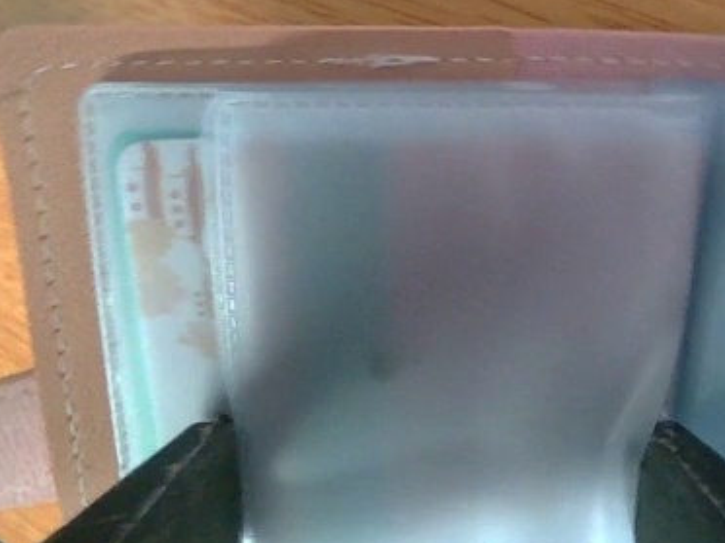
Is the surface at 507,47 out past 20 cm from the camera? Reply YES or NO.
NO.

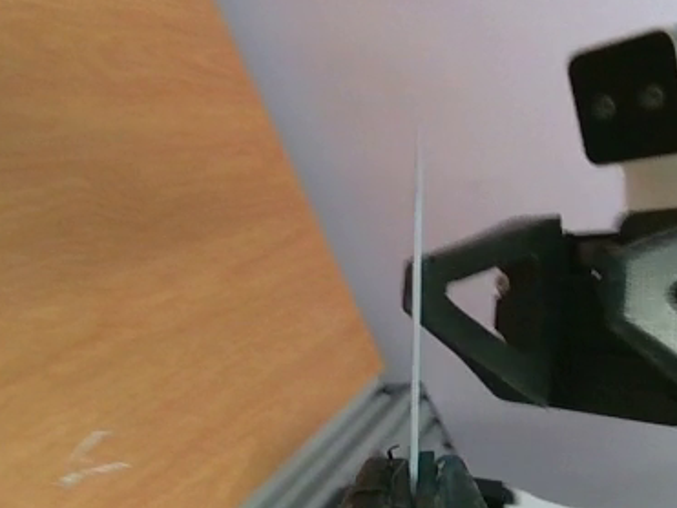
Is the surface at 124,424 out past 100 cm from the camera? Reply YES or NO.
NO.

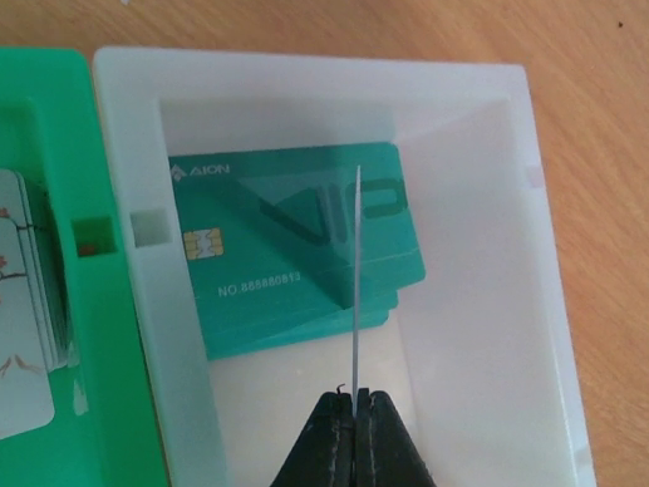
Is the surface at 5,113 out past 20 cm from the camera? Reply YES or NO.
NO.

